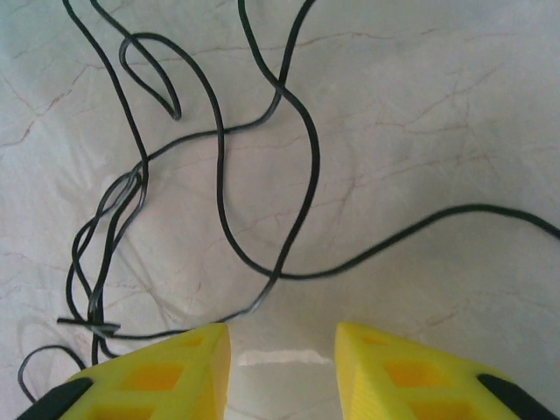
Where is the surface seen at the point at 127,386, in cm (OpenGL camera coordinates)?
(-2.9, -3.4, -6.5)

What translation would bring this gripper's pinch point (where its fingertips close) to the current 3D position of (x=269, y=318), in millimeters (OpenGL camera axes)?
(-4, 2, -13)

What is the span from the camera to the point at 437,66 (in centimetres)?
7.9

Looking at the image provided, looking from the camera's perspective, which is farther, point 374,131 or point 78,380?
point 374,131

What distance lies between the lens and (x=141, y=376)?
7.2 cm

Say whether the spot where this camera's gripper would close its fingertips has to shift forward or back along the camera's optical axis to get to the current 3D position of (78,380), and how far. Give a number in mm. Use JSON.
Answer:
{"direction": "back", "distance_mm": 28}

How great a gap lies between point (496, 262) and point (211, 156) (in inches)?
3.23

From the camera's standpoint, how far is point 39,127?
142 mm

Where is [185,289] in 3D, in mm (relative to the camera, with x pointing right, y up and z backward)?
(-31, -27, -118)

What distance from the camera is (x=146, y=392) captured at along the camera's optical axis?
0.197ft

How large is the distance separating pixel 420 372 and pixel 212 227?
0.231ft

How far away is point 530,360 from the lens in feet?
0.255

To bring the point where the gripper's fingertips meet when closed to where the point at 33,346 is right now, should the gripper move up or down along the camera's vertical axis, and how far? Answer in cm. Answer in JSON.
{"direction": "down", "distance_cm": 2.9}

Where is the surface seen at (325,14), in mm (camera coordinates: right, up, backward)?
(13, 51, -88)

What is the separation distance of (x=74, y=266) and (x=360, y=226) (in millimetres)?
117

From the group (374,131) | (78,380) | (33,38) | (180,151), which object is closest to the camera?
(78,380)

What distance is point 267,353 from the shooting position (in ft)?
0.352

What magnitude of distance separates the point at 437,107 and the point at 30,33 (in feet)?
0.511

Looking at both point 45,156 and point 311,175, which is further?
point 45,156

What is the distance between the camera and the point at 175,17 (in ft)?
0.353

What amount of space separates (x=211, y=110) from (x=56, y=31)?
79mm

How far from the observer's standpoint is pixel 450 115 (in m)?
0.079

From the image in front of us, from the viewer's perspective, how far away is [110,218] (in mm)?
130

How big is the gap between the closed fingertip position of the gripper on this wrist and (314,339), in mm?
12

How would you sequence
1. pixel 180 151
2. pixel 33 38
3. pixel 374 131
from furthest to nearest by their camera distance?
pixel 33 38 > pixel 180 151 > pixel 374 131
